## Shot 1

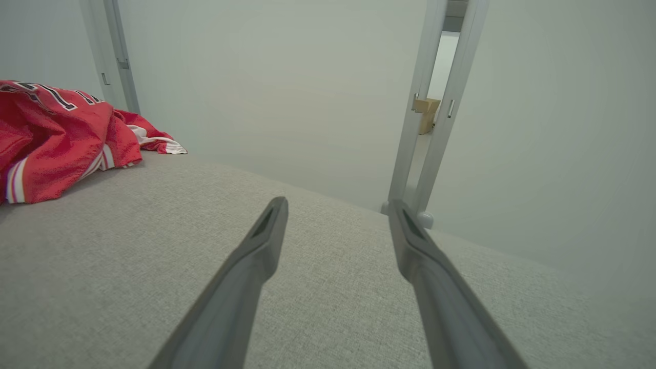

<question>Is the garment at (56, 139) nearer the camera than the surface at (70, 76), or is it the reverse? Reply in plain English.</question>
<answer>Between the garment at (56, 139) and the surface at (70, 76), the lens is nearest to the garment at (56, 139).</answer>
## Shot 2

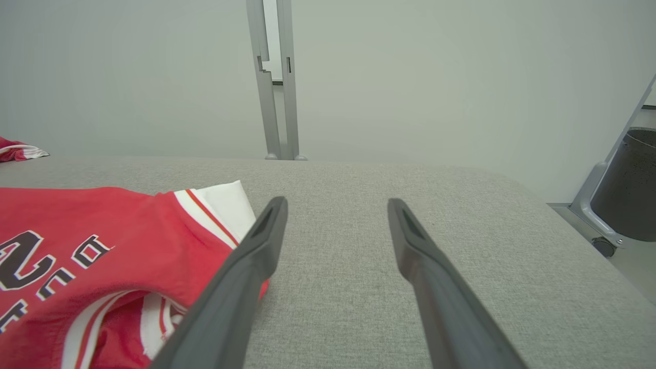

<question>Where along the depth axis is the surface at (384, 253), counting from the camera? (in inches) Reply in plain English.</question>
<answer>Seen from the camera, the surface at (384, 253) lies at a depth of 10.0 inches.</answer>
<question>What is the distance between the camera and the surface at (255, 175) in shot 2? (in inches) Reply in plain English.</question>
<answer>Along the camera's viewing axis, the surface at (255, 175) in shot 2 is 15.2 inches out.</answer>
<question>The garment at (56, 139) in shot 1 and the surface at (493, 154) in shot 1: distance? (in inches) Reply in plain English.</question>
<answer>From the garment at (56, 139) in shot 1 to the surface at (493, 154) in shot 1 it is 28.5 inches.</answer>
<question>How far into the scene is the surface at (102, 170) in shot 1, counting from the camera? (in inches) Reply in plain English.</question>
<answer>The depth of the surface at (102, 170) in shot 1 is 15.1 inches.</answer>
